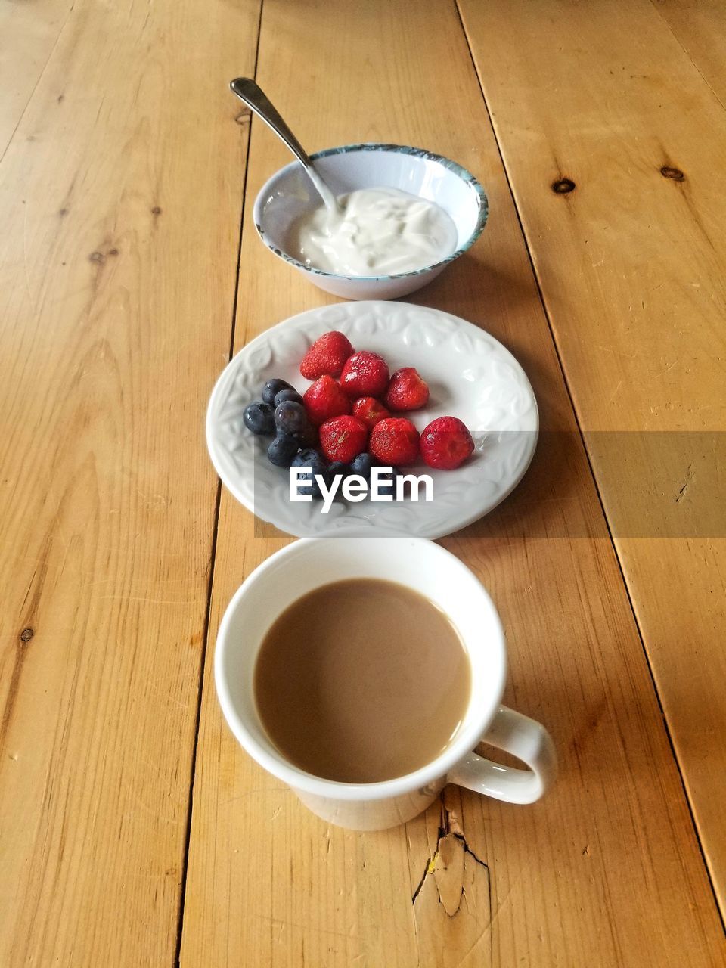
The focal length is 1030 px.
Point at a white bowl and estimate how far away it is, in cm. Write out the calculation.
Pixel: (372, 175)
Endpoints: (255, 214), (486, 200)
Span in the image = sqrt((486 - 255)^2 + (214 - 200)^2) = 231 px
Physical span: about 13.2 cm
Distance = focal length * physical span / span in the image = 1030 * 13.2 / 231 = 58.9 cm
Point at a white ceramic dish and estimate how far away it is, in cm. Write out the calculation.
Pixel: (453, 391)
Endpoints: (206, 426), (535, 411)
Span in the image = sqrt((535 - 206)^2 + (426 - 411)^2) = 329 px
Physical span: about 16.0 cm
Distance = focal length * physical span / span in the image = 1030 * 16.0 / 329 = 50.1 cm
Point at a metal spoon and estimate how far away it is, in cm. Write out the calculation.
Pixel: (283, 133)
Endpoints: (239, 78), (339, 210)
Span in the image = sqrt((339 - 239)^2 + (210 - 78)^2) = 166 px
Physical span: about 10.0 cm
Distance = focal length * physical span / span in the image = 1030 * 10.0 / 166 = 62.0 cm
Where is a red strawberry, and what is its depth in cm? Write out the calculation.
Pixel: (446, 443)
Endpoints: (429, 466), (460, 421)
Span in the image = sqrt((460 - 429)^2 + (466 - 421)^2) = 55 px
Physical span: about 2.5 cm
Distance = focal length * physical span / span in the image = 1030 * 2.5 / 55 = 46.8 cm
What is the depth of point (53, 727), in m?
0.425
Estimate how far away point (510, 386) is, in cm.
50.5
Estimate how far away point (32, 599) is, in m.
0.459
